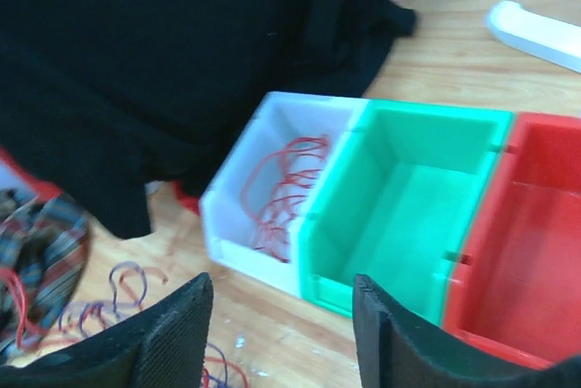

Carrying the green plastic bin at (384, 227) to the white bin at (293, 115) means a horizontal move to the left in the frame.
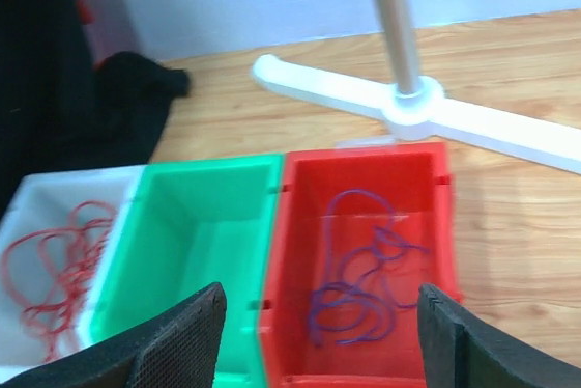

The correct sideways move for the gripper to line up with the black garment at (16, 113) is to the left.
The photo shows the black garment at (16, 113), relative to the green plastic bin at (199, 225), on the left.
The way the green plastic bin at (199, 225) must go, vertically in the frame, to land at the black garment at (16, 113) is up.
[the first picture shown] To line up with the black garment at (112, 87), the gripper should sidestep left.
